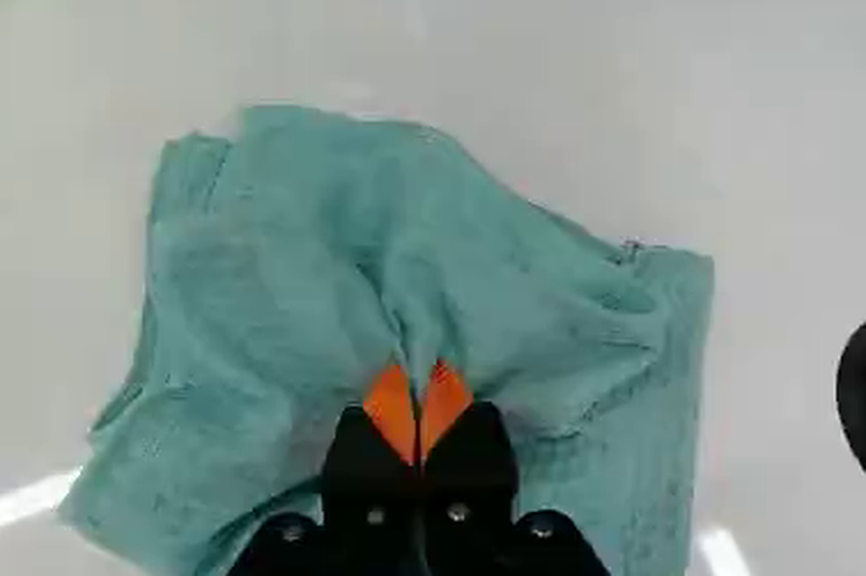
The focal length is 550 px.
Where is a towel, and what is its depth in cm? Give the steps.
Location: (331, 248)
Opposite edges: (138, 336), (697, 402)
Size in the image = sqrt((697 - 138)^2 + (402 - 336)^2) = 563 px
Real size: about 19.8 cm
Distance from the camera = focal length * real size / size in the image = 550 * 19.8 / 563 = 19.3 cm
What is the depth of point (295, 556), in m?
0.119
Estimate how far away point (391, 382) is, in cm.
15.9
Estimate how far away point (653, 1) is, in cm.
27.4
